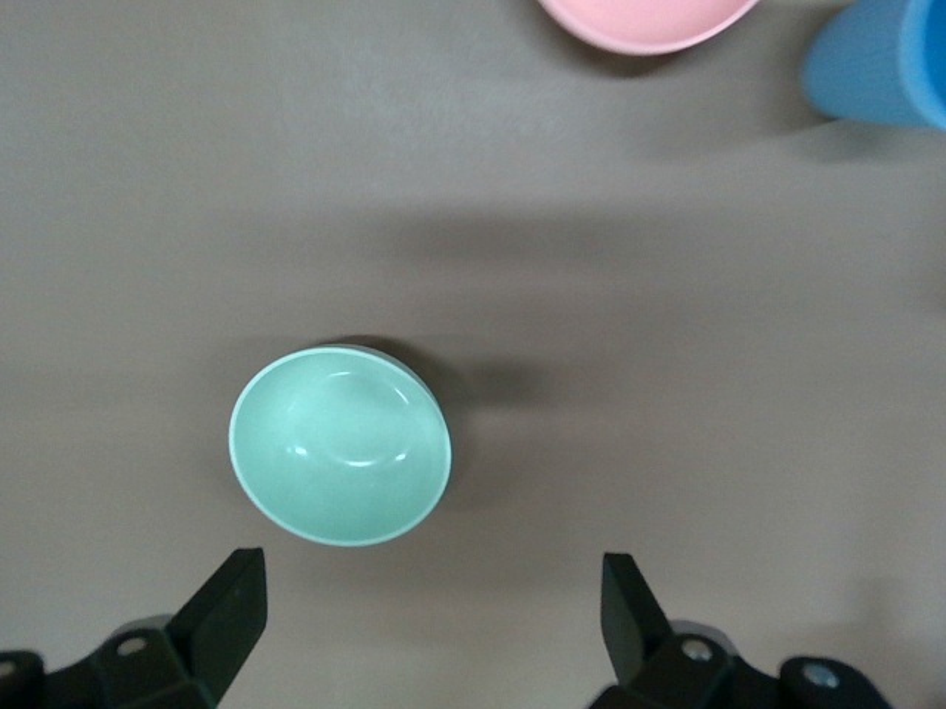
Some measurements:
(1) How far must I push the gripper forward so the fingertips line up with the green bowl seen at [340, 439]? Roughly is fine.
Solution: ~23 cm
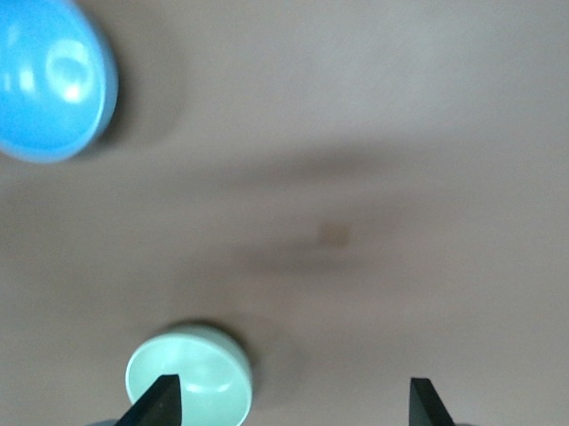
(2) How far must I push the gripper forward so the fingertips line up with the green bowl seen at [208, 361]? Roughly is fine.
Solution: ~26 cm
